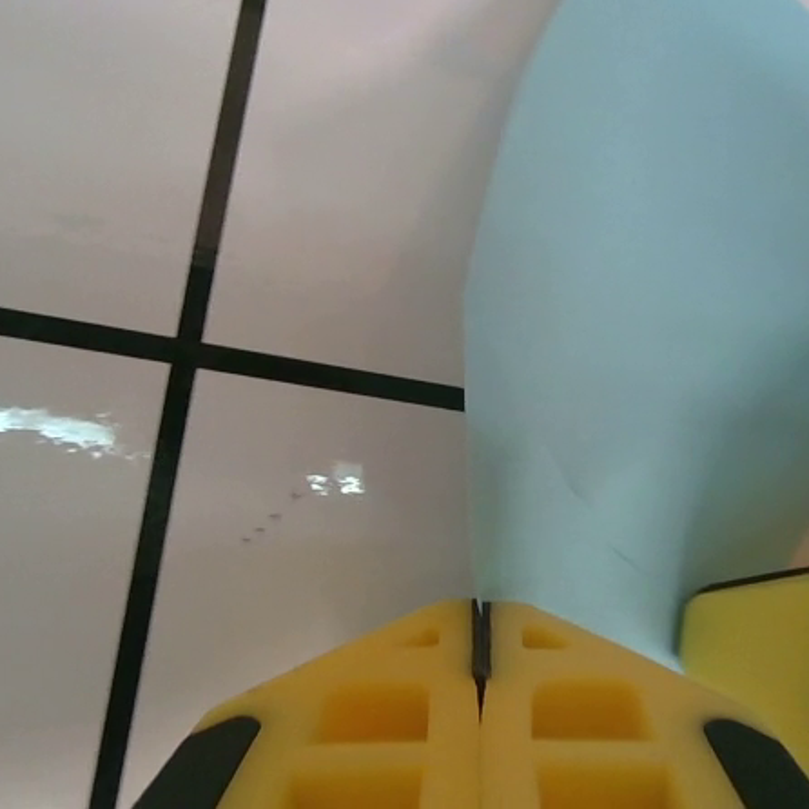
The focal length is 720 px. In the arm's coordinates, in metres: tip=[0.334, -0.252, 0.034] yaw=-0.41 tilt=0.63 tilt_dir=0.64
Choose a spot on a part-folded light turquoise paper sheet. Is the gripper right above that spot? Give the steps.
Part-folded light turquoise paper sheet: at (726, 229)
Going straight down, the gripper lands at: (426, 595)
Gap right in the image ≈ 0.059 m
Gap up in the image ≈ 0.067 m
Image right, in the arm's axes = (cos(yaw), sin(yaw)) = (cos(-0.41), sin(-0.41)) = (0.917, -0.399)
Image up, in the arm's axes = (-sin(yaw), cos(yaw)) = (0.399, 0.917)
Move = gap right × image right + gap up × image up = 0.059 × (0.917, -0.399) + 0.067 × (0.399, 0.917) = (0.081, 0.038) m
Target = tip + move = (0.334, -0.252) + (0.081, 0.038) = (0.415, -0.214) m
Distance to move = √(0.081² + 0.038²) = 0.089 m
Lined up (within 0.02 m)? 0.089 ≥ 0.02, so no
